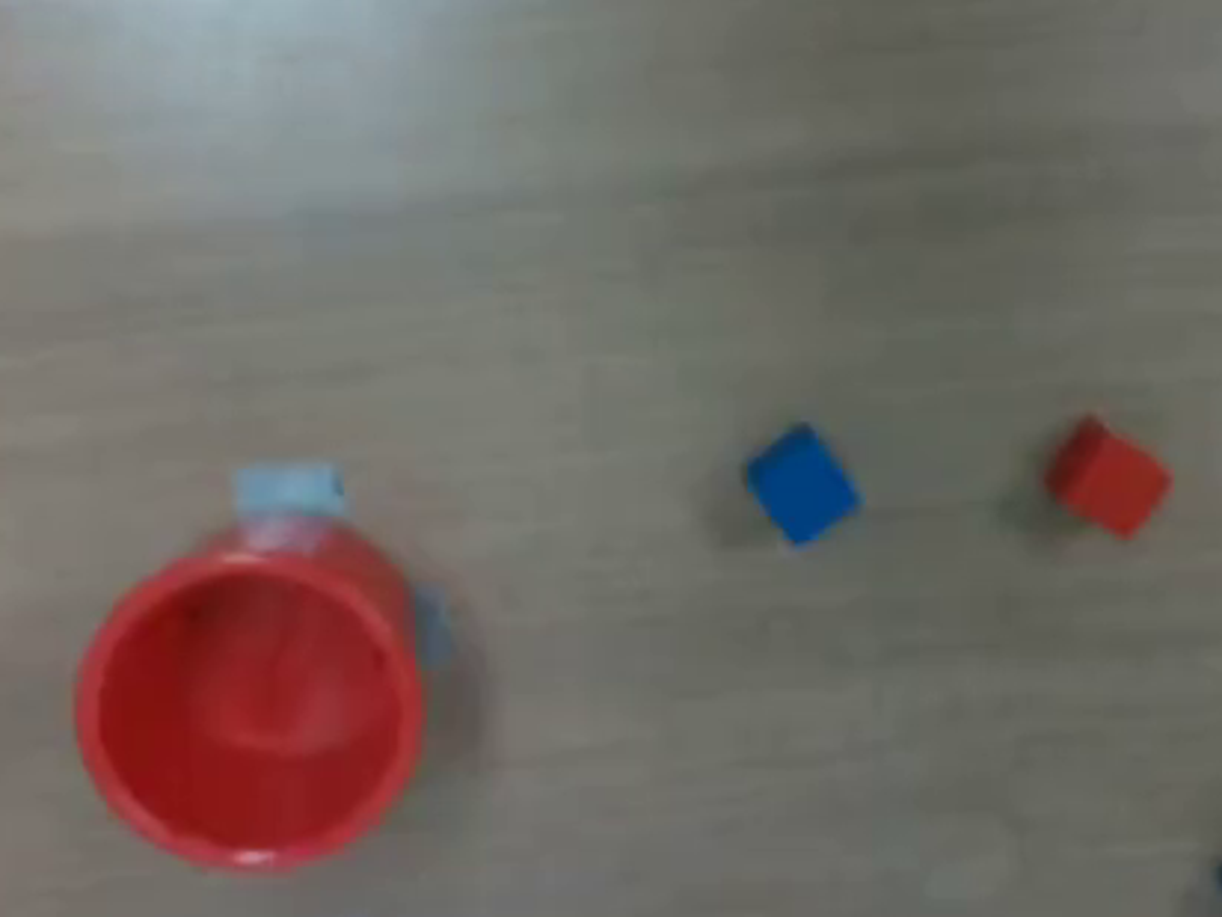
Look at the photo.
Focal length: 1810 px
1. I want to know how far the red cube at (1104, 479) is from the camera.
54.7 centimeters
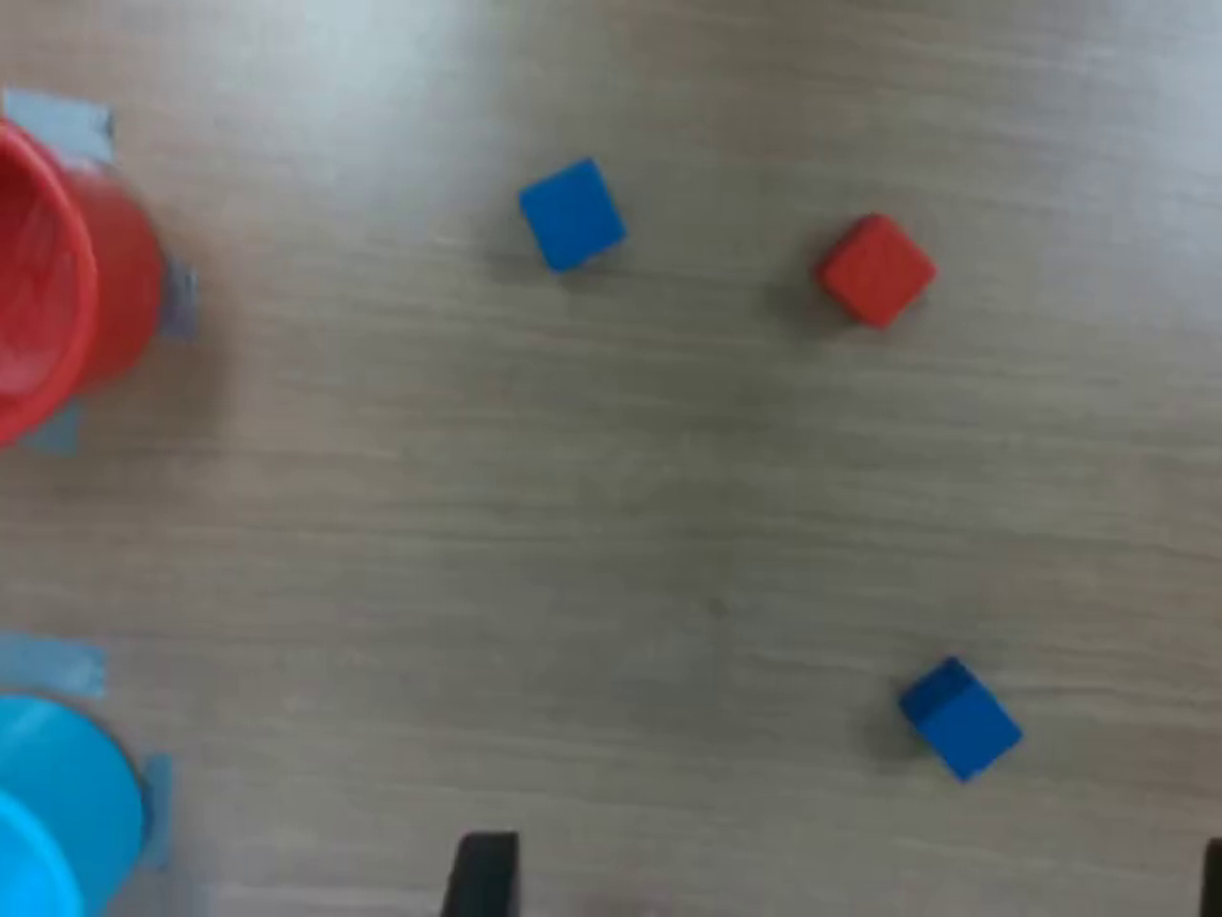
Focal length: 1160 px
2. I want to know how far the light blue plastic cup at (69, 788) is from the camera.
35.2 centimeters
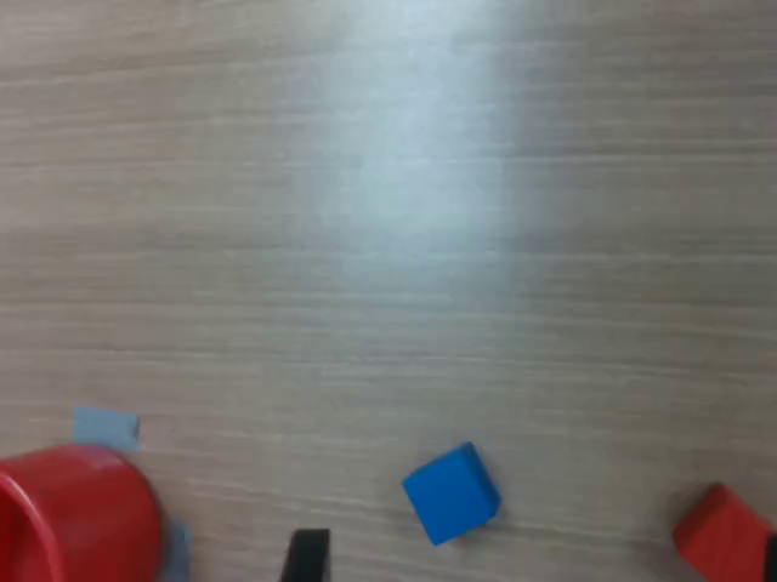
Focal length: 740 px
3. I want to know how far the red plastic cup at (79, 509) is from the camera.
27.2 centimeters
